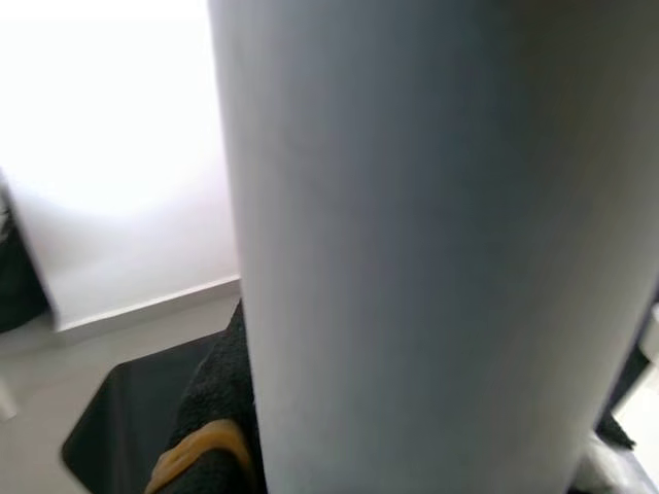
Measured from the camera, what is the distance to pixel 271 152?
45mm

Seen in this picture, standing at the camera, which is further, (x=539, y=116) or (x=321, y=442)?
(x=321, y=442)

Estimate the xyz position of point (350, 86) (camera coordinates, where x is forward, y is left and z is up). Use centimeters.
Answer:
(3.9, -0.2, 1.4)

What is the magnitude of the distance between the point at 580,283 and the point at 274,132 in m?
0.037

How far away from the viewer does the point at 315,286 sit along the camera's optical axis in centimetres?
4.8

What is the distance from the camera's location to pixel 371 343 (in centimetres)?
4.8

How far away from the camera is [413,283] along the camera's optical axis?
4.4 centimetres

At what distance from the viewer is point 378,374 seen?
0.050 meters

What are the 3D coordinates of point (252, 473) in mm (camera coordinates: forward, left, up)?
(62, 12, -35)

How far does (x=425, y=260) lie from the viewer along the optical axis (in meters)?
0.043

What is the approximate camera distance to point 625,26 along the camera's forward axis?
35mm

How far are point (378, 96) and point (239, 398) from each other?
4.9cm

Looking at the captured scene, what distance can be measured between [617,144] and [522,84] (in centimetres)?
1.2

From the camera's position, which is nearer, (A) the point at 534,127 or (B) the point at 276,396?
(A) the point at 534,127

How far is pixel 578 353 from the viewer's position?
50 millimetres

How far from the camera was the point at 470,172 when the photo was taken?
0.127 feet

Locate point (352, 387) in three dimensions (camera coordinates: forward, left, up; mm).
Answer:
(52, -2, -18)

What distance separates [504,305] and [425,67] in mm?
25

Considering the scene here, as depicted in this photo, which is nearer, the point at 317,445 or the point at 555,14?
the point at 555,14

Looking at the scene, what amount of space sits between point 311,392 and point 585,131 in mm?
43
